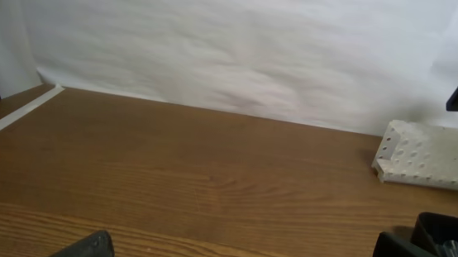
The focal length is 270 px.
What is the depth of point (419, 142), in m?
0.421
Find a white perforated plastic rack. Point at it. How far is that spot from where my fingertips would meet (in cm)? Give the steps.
Where the fingertips would meet: pixel (242, 248), depth ≈ 9.6 cm
White perforated plastic rack: pixel (433, 156), depth ≈ 42.8 cm
Ahead = object depth - fingertip depth = 42.8 - 9.6 = 33.2 cm
Right of the fingertips ≈ 31.0 cm
Down from the fingertips ≈ -2.4 cm
Distance = √(ahead² + right² + down²) = √(33.2² + 31.0² + (-2.4)²) = 45.5 cm
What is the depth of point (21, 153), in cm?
41.3
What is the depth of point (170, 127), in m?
0.540
